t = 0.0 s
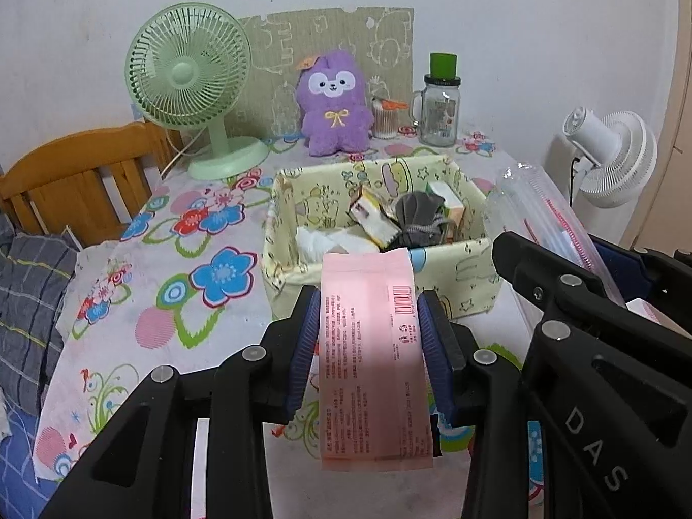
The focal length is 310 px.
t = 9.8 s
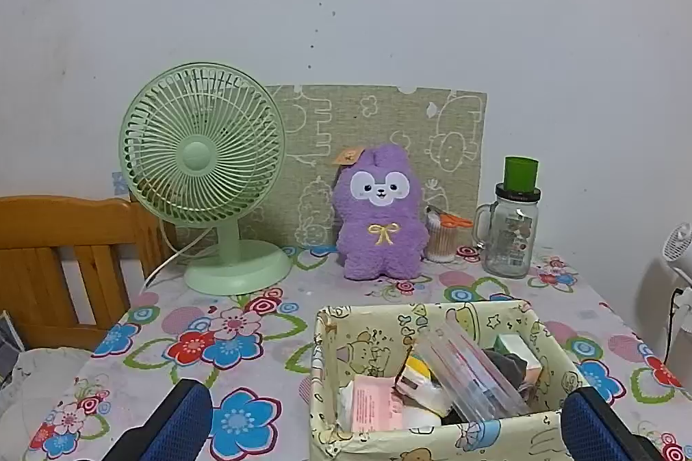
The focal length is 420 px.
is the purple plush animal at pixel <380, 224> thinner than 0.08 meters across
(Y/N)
N.
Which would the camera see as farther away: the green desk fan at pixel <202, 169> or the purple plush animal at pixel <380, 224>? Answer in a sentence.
Out of the green desk fan at pixel <202, 169> and the purple plush animal at pixel <380, 224>, the one further from the camera is the purple plush animal.
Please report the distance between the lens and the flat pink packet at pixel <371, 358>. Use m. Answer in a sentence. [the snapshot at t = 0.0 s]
The camera sees the flat pink packet at pixel <371, 358> at a depth of 0.10 meters.
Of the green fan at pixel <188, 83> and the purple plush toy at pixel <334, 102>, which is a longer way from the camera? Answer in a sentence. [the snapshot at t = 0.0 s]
Of the two, the green fan at pixel <188, 83> and the purple plush toy at pixel <334, 102>, the farther is the purple plush toy.
